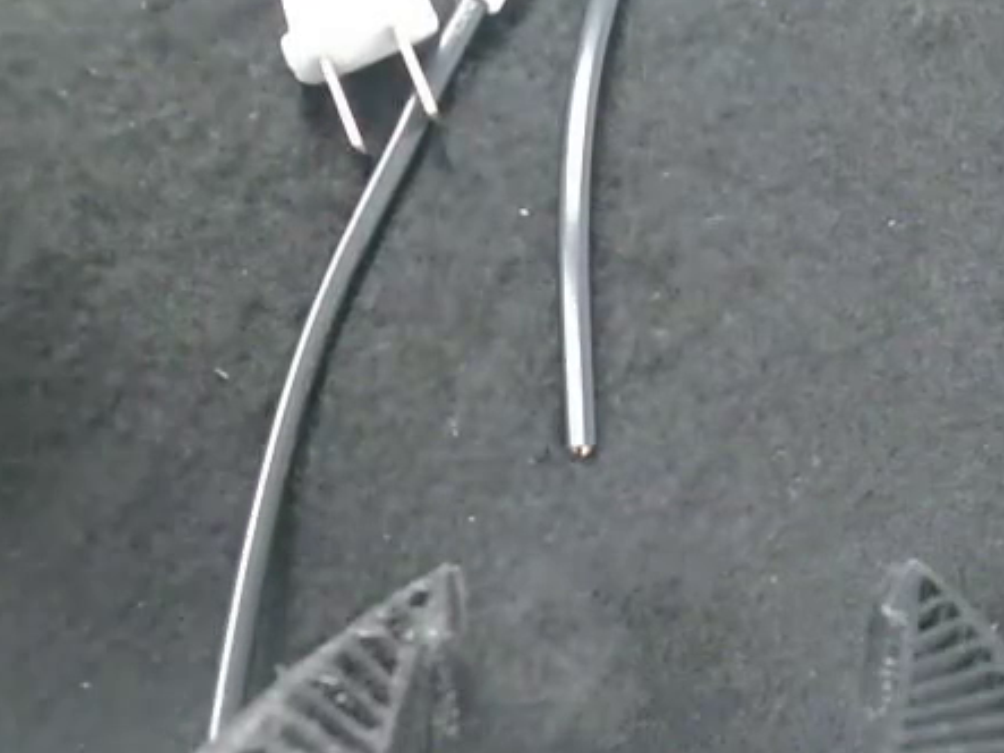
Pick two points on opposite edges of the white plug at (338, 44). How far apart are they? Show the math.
Actual size ≈ 2.0 cm
Edge pixels: (282, 44), (415, 44)
Size in the image = 415 − 282 = 133 px
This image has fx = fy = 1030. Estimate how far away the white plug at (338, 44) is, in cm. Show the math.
Depth = focal length × actual size ÷ size in the image = 1030 × 2.0 ÷ 133 = 15.5 cm
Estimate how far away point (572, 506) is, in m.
0.161
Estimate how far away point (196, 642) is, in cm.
15.2
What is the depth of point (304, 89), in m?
0.169
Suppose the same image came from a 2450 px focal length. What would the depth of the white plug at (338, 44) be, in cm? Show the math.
Depth = focal length × actual size ÷ size in the image = 2450 × 2.0 ÷ 133 = 36.8 cm
